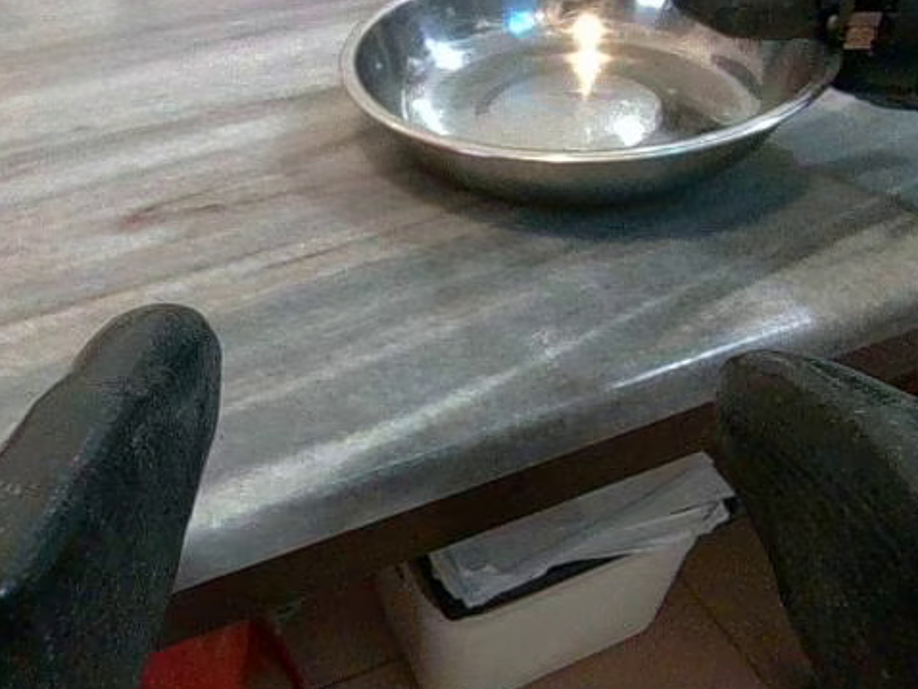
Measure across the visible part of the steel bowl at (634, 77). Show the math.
True span ~ 14.2 cm
Edge pixels: (344, 77), (832, 77)
Span in pixels = 832 - 344 = 488 px
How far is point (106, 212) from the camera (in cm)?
23.2
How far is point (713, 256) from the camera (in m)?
0.215
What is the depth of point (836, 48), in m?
0.222
